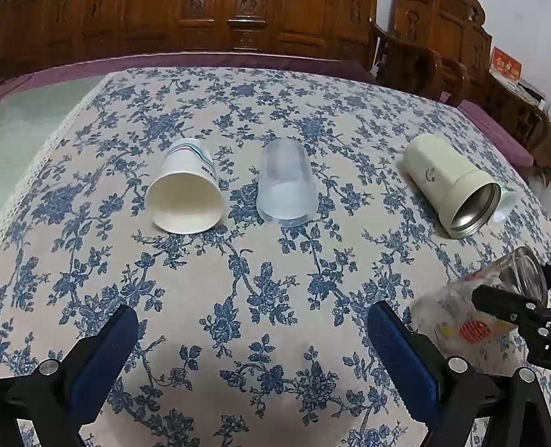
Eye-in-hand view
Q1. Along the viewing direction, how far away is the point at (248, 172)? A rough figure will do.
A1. The camera is 34 cm from the point at (248, 172).

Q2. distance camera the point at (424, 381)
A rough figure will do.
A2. Close to 7 cm.

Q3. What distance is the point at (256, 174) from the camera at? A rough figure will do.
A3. Roughly 34 cm.

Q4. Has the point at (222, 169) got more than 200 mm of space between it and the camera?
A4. yes

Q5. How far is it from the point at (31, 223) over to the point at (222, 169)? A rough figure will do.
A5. approx 24 cm

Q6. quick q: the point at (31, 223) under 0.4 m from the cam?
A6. yes

